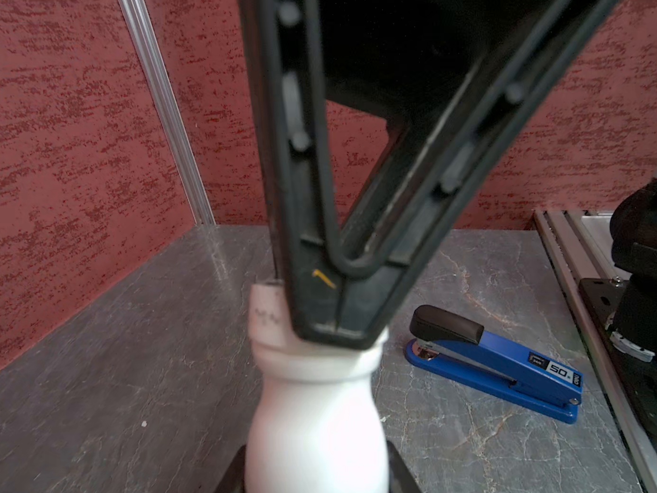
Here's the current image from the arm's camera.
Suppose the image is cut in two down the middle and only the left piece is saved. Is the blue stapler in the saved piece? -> no
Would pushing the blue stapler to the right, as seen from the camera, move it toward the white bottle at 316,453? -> no
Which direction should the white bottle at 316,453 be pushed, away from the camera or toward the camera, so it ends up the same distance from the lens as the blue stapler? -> away from the camera
